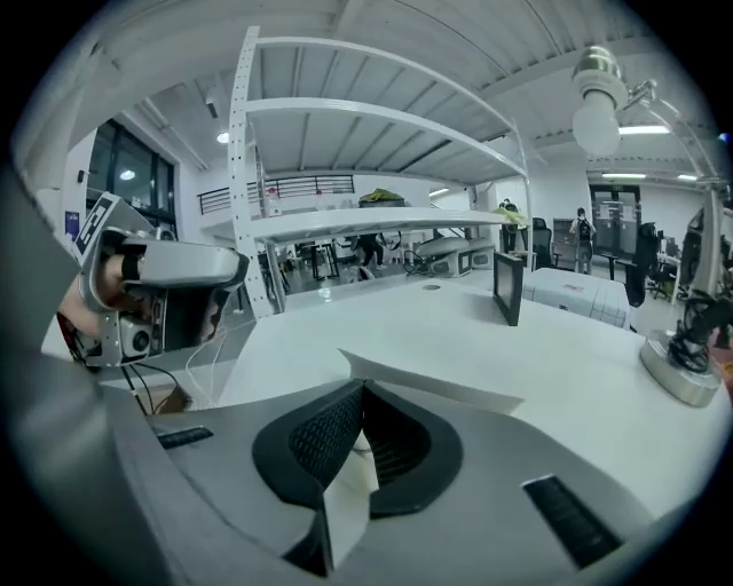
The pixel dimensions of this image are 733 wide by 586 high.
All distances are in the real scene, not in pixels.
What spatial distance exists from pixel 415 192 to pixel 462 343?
3944mm

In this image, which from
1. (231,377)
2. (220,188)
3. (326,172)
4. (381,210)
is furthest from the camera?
(220,188)

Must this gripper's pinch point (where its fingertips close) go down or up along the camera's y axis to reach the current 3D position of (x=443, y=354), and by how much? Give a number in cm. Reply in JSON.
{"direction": "down", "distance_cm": 3.3}

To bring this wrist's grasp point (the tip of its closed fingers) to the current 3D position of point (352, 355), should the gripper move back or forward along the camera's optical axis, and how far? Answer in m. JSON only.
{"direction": "forward", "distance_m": 0.061}

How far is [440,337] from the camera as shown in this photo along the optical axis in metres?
0.261

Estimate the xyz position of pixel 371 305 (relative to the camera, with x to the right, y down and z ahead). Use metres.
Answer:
(0.014, 0.034, 0.444)

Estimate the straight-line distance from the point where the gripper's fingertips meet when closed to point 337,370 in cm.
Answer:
13.2

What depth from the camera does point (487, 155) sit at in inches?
29.43

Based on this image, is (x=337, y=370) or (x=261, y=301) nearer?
(x=337, y=370)

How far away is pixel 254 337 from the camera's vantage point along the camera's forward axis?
33.4 centimetres

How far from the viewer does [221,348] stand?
128.3cm

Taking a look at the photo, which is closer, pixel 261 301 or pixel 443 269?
pixel 261 301

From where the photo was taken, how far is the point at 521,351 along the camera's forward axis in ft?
0.602

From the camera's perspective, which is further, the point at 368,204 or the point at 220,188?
the point at 220,188

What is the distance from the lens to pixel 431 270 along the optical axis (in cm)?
111.4

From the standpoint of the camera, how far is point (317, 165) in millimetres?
883

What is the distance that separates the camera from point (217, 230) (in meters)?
4.941

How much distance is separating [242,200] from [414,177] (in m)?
1.271

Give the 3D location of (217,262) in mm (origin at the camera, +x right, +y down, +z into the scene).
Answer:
(-103, -20, 97)

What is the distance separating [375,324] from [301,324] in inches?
6.63

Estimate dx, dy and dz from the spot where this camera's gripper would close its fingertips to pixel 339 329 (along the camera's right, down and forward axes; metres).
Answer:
(-0.047, 0.021, 0.231)

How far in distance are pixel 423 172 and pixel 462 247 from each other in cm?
66.3

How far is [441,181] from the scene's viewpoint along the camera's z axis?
1.293 metres

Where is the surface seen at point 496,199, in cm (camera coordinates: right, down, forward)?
(138.6, -98.5, 145.4)

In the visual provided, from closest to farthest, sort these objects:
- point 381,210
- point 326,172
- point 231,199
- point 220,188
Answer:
point 231,199
point 381,210
point 326,172
point 220,188

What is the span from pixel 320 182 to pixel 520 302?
244.18 inches

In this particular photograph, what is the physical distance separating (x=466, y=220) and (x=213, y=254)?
0.910 metres
